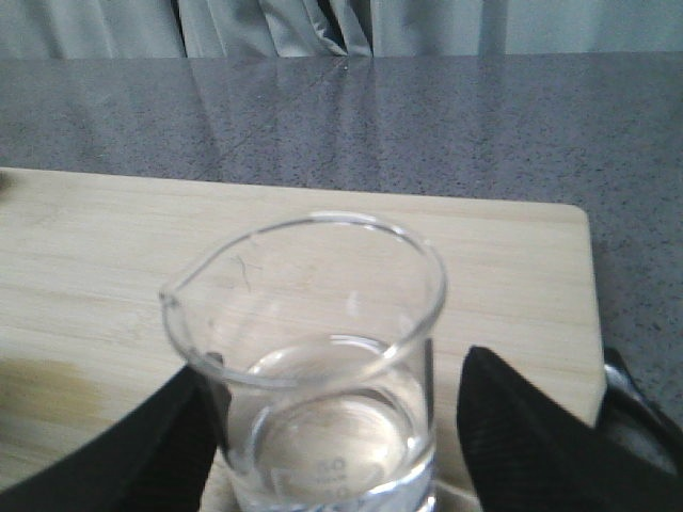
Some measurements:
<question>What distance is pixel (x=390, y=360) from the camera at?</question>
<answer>Roughly 6in.</answer>
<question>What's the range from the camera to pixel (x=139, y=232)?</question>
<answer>Roughly 9in.</answer>
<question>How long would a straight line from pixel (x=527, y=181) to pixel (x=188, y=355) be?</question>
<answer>Roughly 9in.</answer>
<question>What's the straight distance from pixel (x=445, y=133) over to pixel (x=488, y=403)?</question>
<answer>Roughly 11in.</answer>
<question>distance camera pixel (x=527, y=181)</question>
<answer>Roughly 11in.</answer>
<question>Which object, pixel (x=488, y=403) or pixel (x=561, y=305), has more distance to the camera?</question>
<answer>Pixel (x=561, y=305).</answer>
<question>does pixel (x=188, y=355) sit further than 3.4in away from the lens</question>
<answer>Yep.</answer>
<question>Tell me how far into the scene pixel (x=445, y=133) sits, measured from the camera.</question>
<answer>Roughly 14in.</answer>
